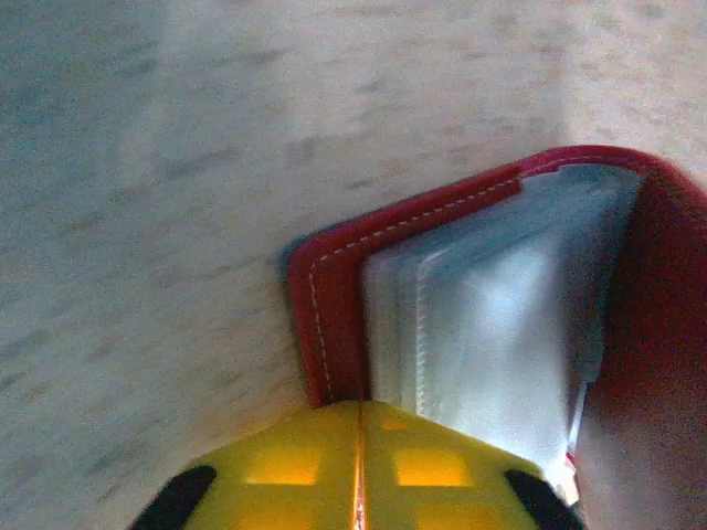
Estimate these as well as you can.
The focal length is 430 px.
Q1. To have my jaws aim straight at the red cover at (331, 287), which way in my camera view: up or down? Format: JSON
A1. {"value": "up"}

